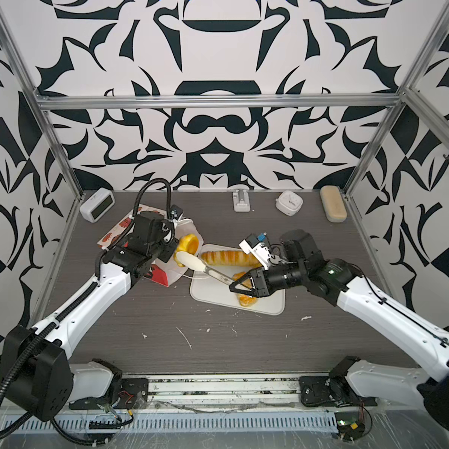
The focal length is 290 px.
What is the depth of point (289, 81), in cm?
91.4
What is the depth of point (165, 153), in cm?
114.3
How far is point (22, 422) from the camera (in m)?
0.426
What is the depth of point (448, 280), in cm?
77.1
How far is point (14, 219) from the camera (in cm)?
87.5
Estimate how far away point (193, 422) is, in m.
0.713
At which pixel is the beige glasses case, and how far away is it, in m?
(335, 208), 1.125 m
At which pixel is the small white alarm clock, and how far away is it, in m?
(288, 202), 1.150 m
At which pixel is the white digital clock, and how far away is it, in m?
(96, 207), 1.087 m
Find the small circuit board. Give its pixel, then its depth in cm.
(350, 423), 71.4 cm
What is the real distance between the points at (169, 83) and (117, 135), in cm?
28.6
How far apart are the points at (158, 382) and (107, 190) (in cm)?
72.0
